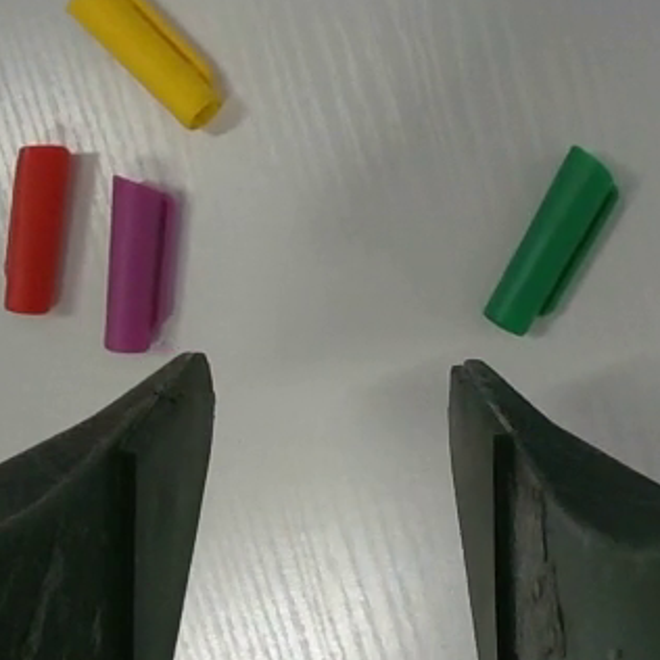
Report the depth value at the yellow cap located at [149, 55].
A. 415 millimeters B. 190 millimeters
B

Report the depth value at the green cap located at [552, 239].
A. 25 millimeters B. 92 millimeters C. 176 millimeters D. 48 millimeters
C

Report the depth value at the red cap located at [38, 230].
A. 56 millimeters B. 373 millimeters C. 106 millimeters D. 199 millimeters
D

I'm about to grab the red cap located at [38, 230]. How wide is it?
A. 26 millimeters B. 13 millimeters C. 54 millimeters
B

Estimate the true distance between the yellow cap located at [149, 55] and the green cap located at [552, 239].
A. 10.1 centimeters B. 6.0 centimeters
A

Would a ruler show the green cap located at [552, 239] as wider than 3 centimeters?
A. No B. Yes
A

